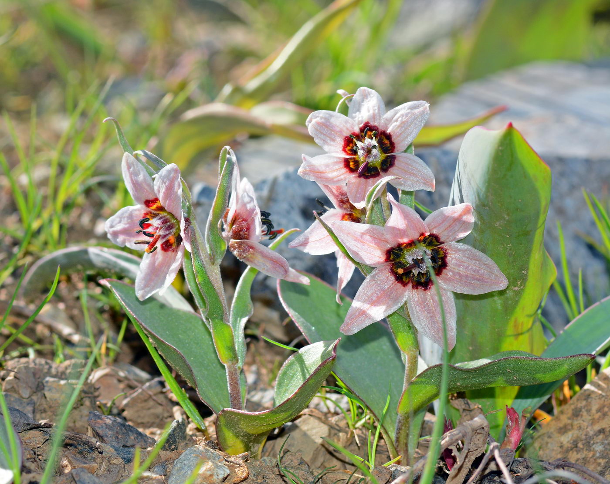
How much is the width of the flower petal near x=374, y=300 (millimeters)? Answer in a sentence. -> The flower petal near x=374, y=300 is approximately 9 millimeters in width.
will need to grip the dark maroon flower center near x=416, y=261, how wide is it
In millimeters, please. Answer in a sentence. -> The physical width of the dark maroon flower center near x=416, y=261 comes out to 13 millimeters.
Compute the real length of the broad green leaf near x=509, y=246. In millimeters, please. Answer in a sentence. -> The longest side of the broad green leaf near x=509, y=246 is approximately 72 millimeters.
